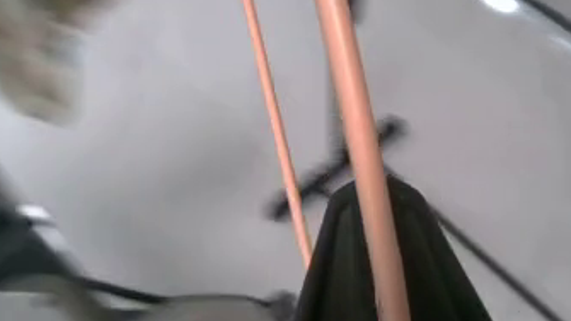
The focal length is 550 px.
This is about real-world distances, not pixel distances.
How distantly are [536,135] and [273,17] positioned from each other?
79.3 centimetres

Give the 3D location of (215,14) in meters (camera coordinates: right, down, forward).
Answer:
(-0.196, -0.414, 1.642)

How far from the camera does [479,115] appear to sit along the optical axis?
1.400 meters

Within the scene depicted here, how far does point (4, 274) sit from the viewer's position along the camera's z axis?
0.402 meters

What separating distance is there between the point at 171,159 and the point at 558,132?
0.969 m

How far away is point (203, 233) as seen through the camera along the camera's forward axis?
1252 millimetres

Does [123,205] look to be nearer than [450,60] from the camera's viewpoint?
Yes

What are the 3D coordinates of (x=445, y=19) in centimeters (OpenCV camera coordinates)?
(46.2, -40.0, 158.8)

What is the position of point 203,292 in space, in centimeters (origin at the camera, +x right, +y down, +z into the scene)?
(-17.2, 28.3, 116.8)

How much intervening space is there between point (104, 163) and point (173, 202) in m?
0.206

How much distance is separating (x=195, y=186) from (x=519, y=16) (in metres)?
1.036

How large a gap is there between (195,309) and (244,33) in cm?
87.4

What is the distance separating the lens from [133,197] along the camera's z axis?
4.293 feet

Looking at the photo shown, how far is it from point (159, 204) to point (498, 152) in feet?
2.713

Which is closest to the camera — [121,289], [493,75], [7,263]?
[7,263]

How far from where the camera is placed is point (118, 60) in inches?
61.31

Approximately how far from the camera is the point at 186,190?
1317 mm

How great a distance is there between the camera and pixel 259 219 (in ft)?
4.165

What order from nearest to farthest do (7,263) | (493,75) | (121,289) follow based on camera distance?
1. (7,263)
2. (121,289)
3. (493,75)

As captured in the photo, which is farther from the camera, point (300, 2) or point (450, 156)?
point (300, 2)

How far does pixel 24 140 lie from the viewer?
1.402 m

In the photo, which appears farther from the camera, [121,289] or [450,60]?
[450,60]

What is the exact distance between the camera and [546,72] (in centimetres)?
146.1
